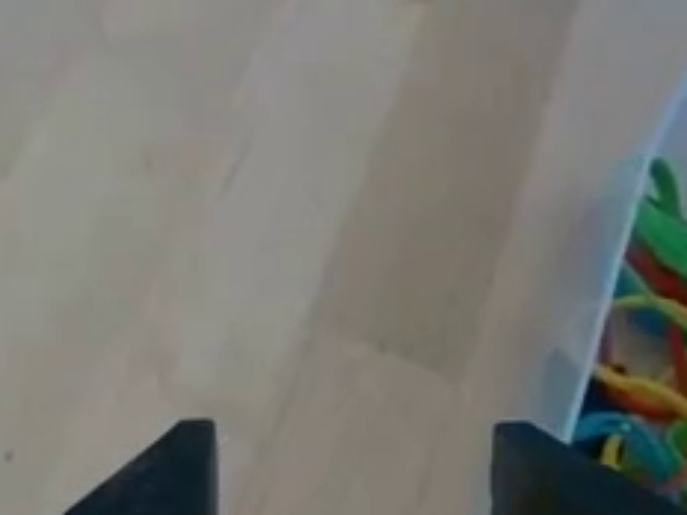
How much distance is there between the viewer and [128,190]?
0.273m

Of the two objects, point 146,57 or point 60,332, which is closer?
point 60,332

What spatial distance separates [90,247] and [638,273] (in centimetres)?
15.2

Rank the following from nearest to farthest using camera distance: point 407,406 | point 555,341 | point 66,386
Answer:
point 66,386, point 407,406, point 555,341

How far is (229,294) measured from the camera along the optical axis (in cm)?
26.8

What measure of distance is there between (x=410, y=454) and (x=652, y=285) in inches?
3.20

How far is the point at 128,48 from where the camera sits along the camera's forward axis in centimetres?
29.2

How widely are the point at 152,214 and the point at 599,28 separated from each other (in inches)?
6.76

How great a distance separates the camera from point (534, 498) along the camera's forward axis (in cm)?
9.2

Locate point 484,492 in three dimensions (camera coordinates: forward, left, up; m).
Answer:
(0.263, -0.037, -0.064)

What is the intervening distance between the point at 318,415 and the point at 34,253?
90 millimetres

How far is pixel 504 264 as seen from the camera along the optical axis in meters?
0.294

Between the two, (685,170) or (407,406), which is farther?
(685,170)

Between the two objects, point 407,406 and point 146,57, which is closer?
point 407,406

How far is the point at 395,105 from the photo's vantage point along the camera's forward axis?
1.013ft

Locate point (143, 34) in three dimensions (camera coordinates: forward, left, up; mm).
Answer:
(296, 63, 69)

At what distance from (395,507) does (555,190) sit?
0.379 ft

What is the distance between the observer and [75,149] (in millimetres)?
274

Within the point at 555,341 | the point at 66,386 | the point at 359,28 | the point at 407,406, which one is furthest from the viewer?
the point at 359,28

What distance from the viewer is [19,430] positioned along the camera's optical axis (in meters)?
0.237

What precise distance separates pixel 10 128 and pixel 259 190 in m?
0.075

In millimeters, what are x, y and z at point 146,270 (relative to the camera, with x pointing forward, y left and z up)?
(264, 55, -4)

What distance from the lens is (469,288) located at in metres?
0.288
